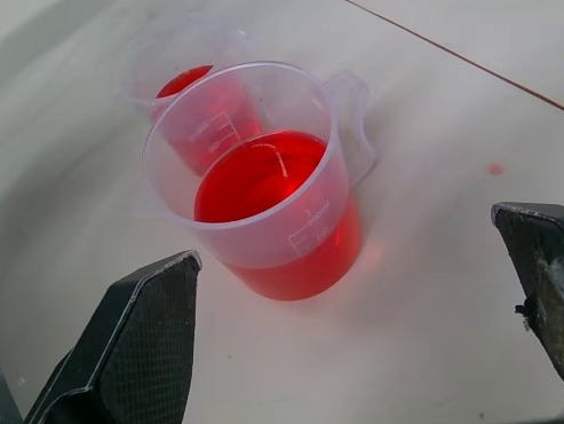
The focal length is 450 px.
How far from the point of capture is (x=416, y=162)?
269 millimetres

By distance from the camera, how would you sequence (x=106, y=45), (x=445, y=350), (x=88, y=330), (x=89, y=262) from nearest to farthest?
(x=88, y=330), (x=445, y=350), (x=89, y=262), (x=106, y=45)

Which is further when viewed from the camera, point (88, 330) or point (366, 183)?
point (366, 183)

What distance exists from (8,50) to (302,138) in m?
0.384

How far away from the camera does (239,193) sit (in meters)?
0.234

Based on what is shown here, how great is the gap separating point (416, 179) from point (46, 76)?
14.00 inches

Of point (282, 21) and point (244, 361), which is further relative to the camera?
point (282, 21)

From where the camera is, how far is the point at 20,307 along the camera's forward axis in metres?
0.303

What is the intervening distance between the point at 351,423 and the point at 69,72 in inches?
15.24

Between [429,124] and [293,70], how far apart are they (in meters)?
0.110

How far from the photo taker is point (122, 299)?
0.243ft

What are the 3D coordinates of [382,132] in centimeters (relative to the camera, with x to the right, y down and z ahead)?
(6.4, -5.0, 28.5)

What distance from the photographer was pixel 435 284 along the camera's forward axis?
229 mm

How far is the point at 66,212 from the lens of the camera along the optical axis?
0.336 m

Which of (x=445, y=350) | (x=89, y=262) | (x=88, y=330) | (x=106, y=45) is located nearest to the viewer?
(x=88, y=330)

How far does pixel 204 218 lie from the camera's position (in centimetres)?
22.3

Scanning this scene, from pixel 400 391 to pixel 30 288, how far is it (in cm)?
24.8

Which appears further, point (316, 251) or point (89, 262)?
point (89, 262)

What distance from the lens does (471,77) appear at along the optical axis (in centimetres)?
29.3

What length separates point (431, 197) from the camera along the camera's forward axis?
0.254 metres

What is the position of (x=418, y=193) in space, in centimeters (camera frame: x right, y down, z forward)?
(7.9, -1.1, 25.8)

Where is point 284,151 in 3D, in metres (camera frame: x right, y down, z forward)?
(0.001, -0.031, 0.235)

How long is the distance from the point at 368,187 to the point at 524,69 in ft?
0.435
